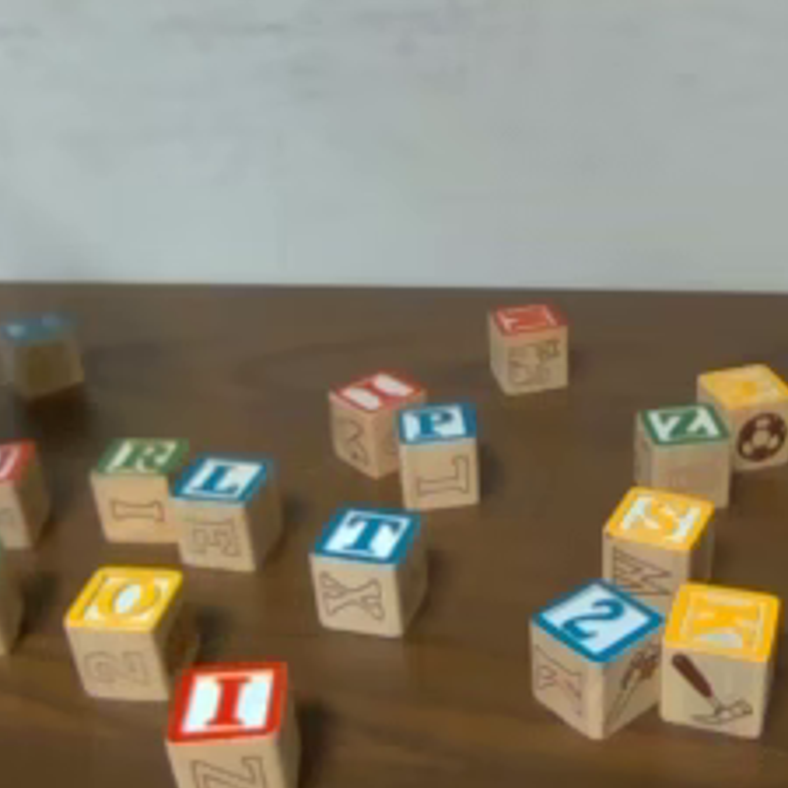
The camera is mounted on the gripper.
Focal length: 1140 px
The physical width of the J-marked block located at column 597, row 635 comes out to 1.4 inches.
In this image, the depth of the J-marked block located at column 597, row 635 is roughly 12.8 inches.
